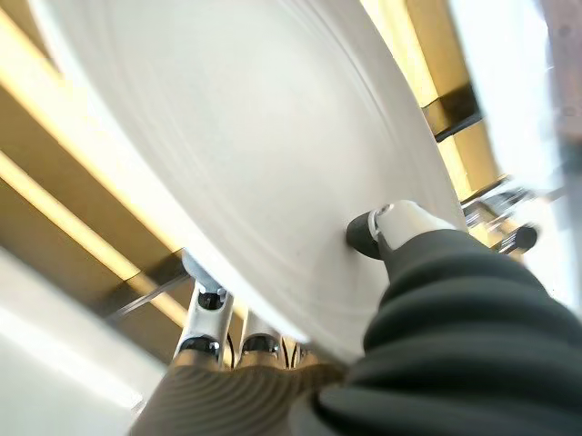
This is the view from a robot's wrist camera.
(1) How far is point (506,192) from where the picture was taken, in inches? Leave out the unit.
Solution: 15.5
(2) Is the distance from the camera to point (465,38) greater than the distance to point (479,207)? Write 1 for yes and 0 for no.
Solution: 0
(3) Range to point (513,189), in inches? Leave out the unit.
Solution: 15.0
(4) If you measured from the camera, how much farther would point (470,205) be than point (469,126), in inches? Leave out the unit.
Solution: 2.2
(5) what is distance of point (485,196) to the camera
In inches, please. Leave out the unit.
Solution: 16.3
